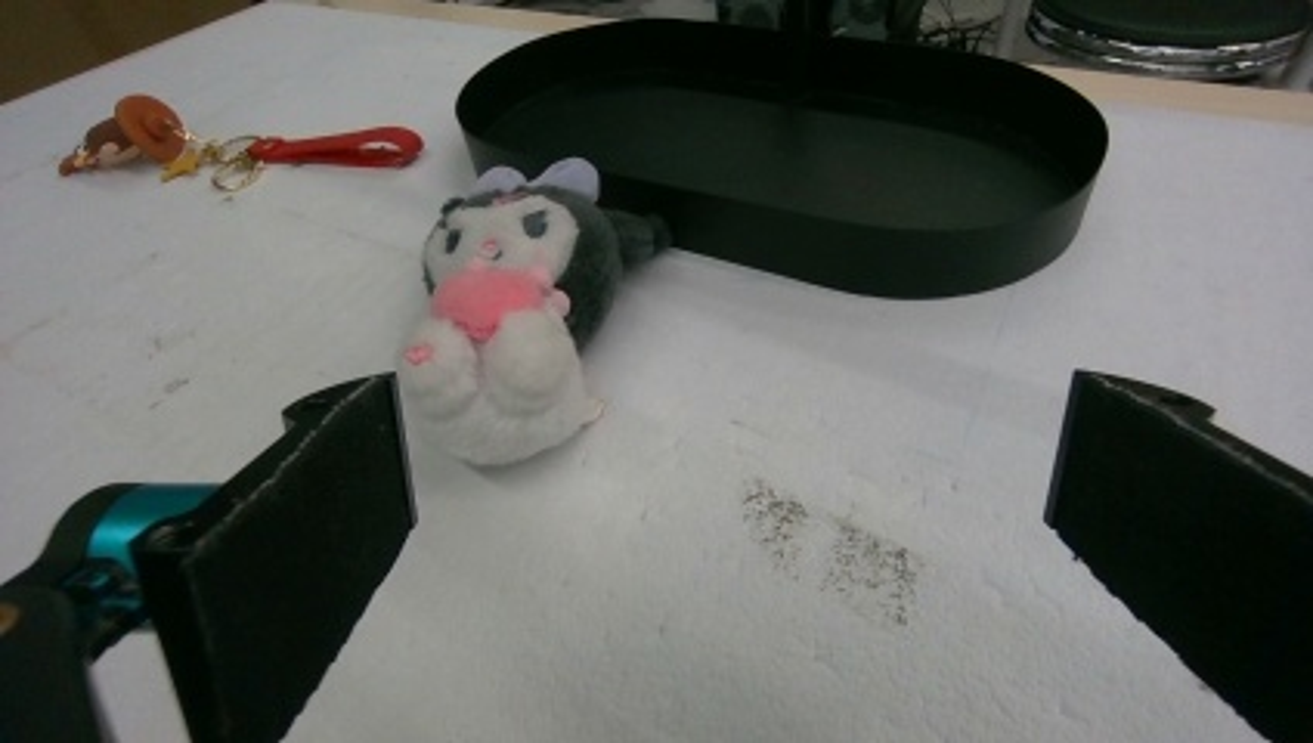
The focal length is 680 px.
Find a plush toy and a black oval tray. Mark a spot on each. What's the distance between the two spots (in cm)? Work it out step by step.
Plush toy: at (531, 252), depth: about 20.4 cm
Black oval tray: at (862, 165), depth: about 30.9 cm
Offset in the image plane: about 14.5 cm
Depth offset = 30.9 - 20.4 = 10.5 cm
Total distance = sqrt(offset in the image plane^2 + depth offset^2) = sqrt(14.5^2 + 10.5^2) = 17.9 cm
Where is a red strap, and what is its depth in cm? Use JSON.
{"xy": [370, 147], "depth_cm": 35.9}
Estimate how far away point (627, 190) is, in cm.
27.0
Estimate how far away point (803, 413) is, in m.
0.210
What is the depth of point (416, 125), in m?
0.391
